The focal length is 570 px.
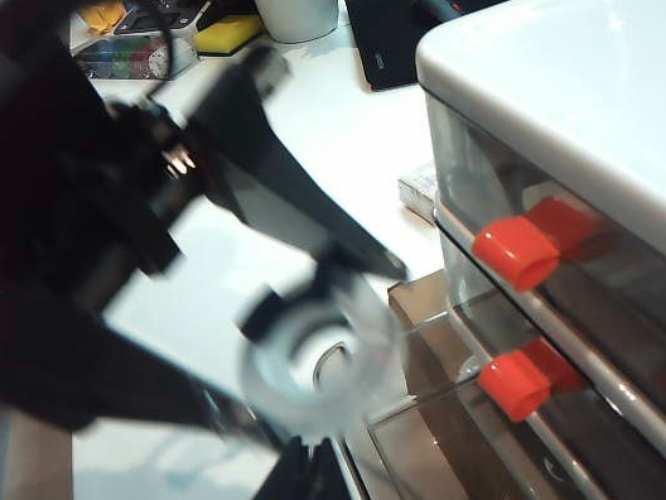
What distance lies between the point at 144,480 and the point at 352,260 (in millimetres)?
264

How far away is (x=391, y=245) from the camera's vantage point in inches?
18.87

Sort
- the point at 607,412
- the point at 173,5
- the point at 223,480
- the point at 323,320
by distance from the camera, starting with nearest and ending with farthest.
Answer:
the point at 607,412, the point at 323,320, the point at 223,480, the point at 173,5

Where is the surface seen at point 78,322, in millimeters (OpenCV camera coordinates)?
(-68, 19, 160)

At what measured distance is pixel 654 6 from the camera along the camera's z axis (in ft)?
0.472

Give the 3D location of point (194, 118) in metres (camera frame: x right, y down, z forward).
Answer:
(-0.042, -0.040, 0.178)

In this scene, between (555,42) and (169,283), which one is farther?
(169,283)

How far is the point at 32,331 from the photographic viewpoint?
0.159 meters

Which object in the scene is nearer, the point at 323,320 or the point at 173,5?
the point at 323,320

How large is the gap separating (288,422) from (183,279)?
1.218ft

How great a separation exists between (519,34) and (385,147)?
464 millimetres

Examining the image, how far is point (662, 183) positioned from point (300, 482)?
0.076m

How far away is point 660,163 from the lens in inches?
3.80

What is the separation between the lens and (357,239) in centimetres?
17.6

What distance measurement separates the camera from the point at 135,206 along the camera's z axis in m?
0.180

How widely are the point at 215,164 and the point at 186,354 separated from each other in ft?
0.941

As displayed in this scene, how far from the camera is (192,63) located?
0.934 meters

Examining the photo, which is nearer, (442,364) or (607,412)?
(607,412)

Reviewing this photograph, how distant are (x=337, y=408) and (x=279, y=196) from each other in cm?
6.3

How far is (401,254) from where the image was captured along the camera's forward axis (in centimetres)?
46.8

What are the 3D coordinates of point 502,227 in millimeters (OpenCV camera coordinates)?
(39, -5, 130)

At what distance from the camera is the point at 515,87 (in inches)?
5.02

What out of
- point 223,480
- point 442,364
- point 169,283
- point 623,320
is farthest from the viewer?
point 169,283
